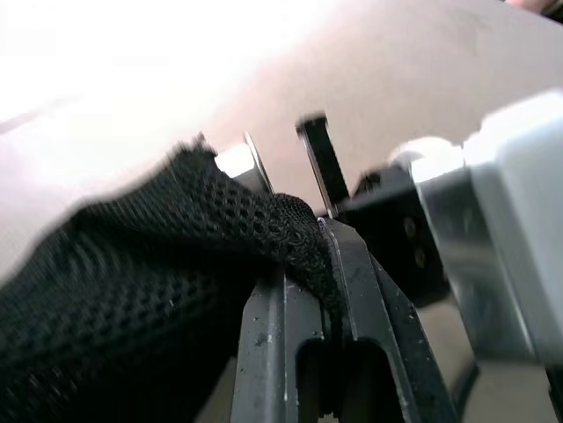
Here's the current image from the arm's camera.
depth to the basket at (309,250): No basket in this image
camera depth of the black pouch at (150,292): 0.076 m
